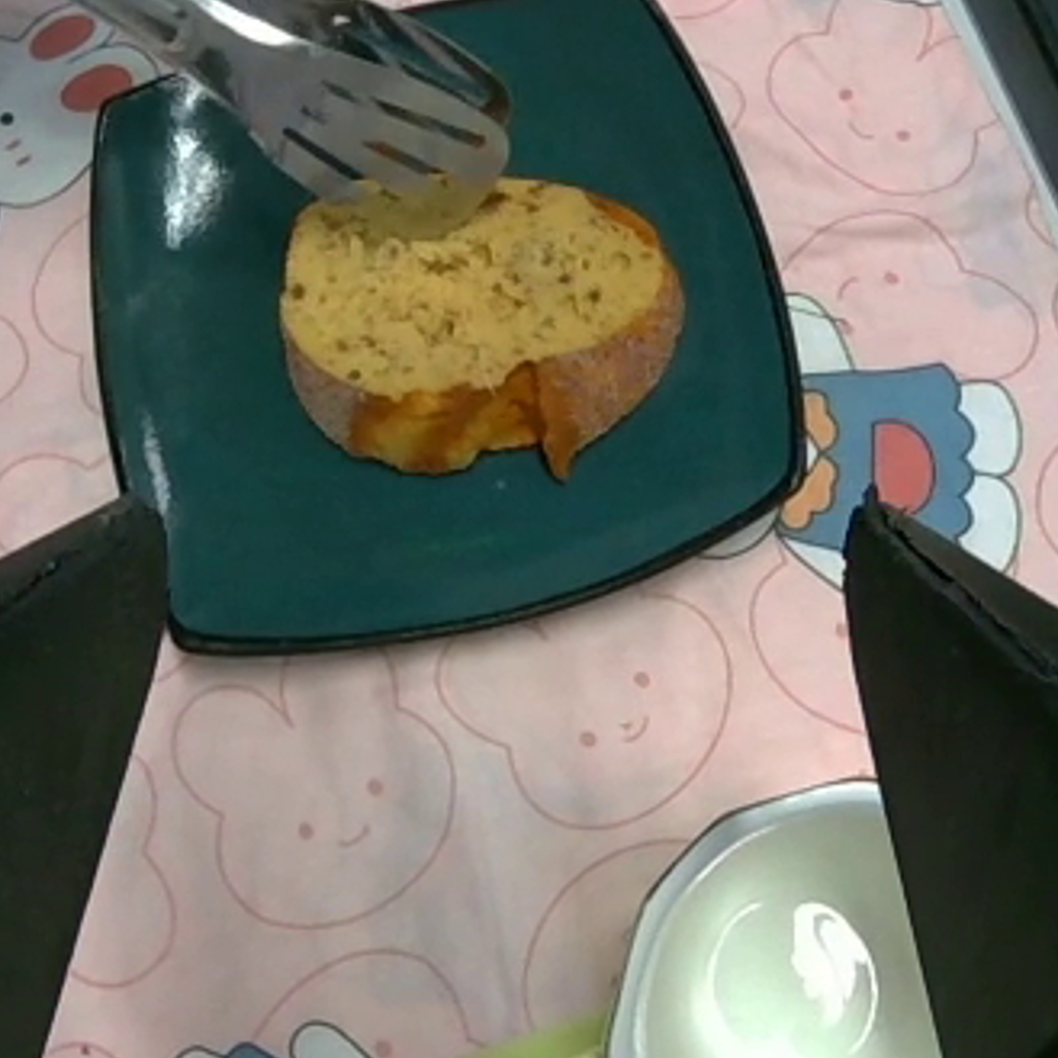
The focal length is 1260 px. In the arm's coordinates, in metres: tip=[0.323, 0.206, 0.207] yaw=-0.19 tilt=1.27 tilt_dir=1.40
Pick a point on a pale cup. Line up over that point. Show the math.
Pale cup: at (799, 1001)
Spot straight below the gripper: (558, 731)
Error right in the picture: about 0.043 m
Error up in the picture: about -0.056 m
Picture right, in the arm's axes = (cos(yaw), sin(yaw)) = (cos(-0.19), sin(-0.19)) = (0.982, -0.189)
Picture up, in the arm's axes = (-sin(yaw), cos(yaw)) = (0.189, 0.982)
Move = error right * picture right + error up * picture up = 0.043 * (0.982, -0.189) + (-0.056) * (0.189, 0.982) = (0.032, -0.063) m
Goal = tip + move = (0.323, 0.206) + (0.032, -0.063) = (0.355, 0.143) m
Distance to move = sqrt(0.032^2 + (-0.063)^2) = 0.071 m
Lined up before moving (within 0.02 m)? 0.071 >= 0.02, so no
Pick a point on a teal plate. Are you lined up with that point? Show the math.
Teal plate: at (220, 471)
Spot straight below the gripper: (558, 731)
Error right in the picture: about -0.091 m
Error up in the picture: about 0.065 m
Picture right, in the arm's axes = (cos(yaw), sin(yaw)) = (cos(-0.19), sin(-0.19)) = (0.982, -0.189)
Picture up, in the arm's axes = (-sin(yaw), cos(yaw)) = (0.189, 0.982)
Move = error right * picture right + error up * picture up = -0.091 * (0.982, -0.189) + 0.065 * (0.189, 0.982) = (-0.077, 0.081) m
Goal = tip + move = (0.323, 0.206) + (-0.077, 0.081) = (0.246, 0.287) m
Distance to move = sqrt((-0.077)^2 + 0.081^2) = 0.112 m
Lined up (within 0.02 m)? 0.112 >= 0.02, so no
